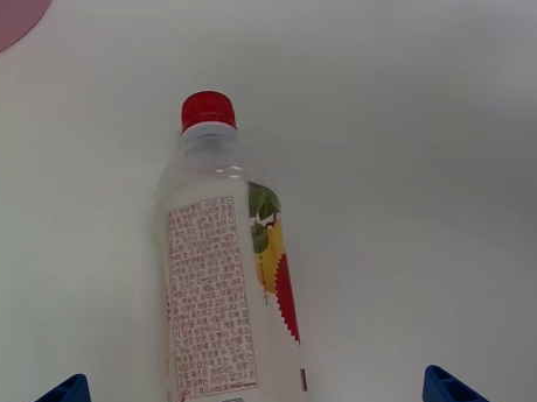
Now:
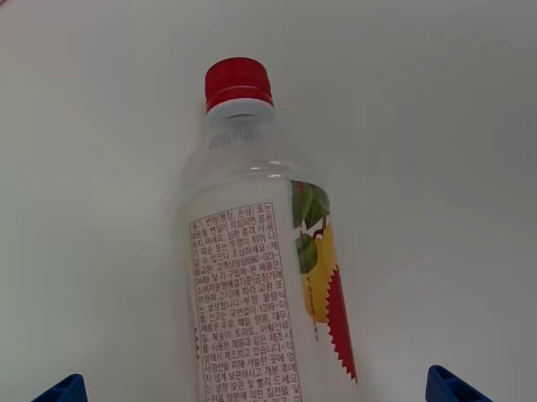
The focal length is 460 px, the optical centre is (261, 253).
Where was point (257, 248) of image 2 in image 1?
[219, 231]
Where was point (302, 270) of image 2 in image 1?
[256, 250]
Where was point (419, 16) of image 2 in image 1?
[356, 69]
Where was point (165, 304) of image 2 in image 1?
[141, 293]
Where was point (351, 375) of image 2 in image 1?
[295, 338]
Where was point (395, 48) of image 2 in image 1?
[336, 92]
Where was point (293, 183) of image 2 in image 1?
[250, 184]
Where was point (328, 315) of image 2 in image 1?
[276, 287]
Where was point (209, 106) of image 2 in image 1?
[184, 128]
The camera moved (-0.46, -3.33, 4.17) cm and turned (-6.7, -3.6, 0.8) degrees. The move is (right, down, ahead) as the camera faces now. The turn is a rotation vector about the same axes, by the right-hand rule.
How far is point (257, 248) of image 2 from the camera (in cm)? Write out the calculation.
Same point in image 1: (219, 231)
Lens distortion: small
Without the rotation = (219, 231) rotated by (6.7, 3.6, -0.8) degrees = (247, 177)
Parallax in y = 177 - 248 = -71 px
Pixels from centre = 177 - 253 = -76 px
Depth = (focal length × move down - pixels from centre × move ahead) / parallax = (460 × (-3.33) - (-76) × 4.17) / (-71) = (-1531.8 - (-316.92)) / (-71) = -1214.88 / (-71) = 17.1 cm
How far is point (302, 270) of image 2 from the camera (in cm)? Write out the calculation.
Same point in image 1: (256, 250)
Lens distortion: small
Without the rotation = (256, 250) rotated by (6.7, 3.6, -0.8) degrees = (285, 196)
Parallax in y = 196 - 270 = -74 px
Pixels from centre = 196 - 253 = -57 px
Depth = (focal length × move down - pixels from centre × move ahead) / parallax = (460 × (-3.33) - (-57) × 4.17) / (-74) = (-1531.8 - (-237.69)) / (-74) = -1294.11 / (-74) = 17.5 cm
